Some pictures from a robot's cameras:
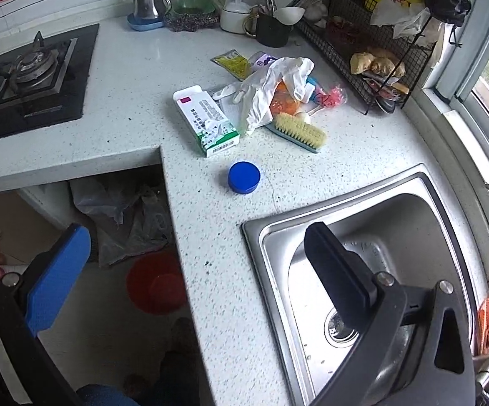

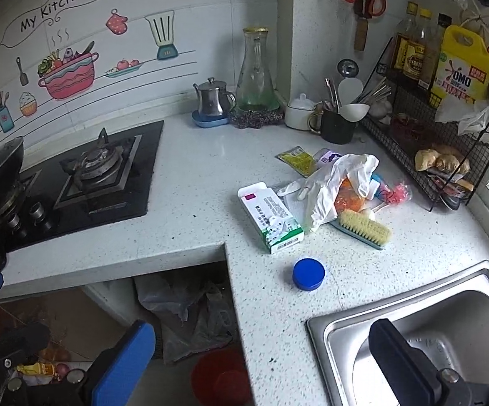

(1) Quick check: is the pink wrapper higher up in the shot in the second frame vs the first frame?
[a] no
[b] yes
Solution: [a] no
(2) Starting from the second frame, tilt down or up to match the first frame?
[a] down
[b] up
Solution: [a] down
